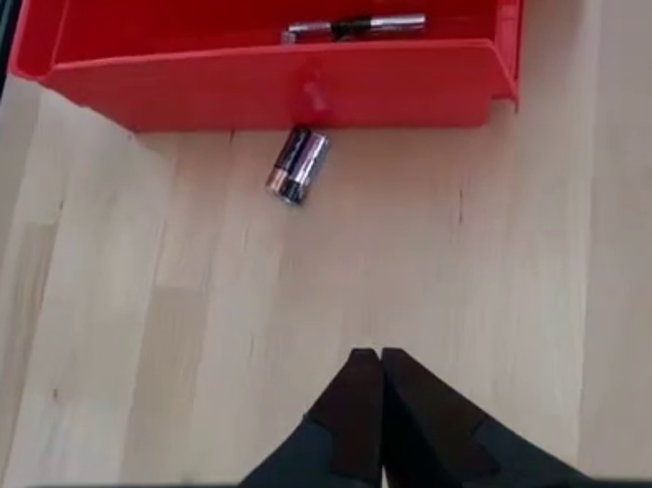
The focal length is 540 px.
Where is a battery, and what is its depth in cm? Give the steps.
Location: (287, 159)
Endpoints: (271, 192), (304, 127)
Size in the image = sqrt((304 - 271)^2 + (192 - 127)^2) = 73 px
Real size ≈ 4.8 cm
Distance = focal length * real size / size in the image = 540 * 4.8 / 73 = 35.5 cm
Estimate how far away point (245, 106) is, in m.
0.345
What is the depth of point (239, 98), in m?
0.332
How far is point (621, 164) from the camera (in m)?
0.314
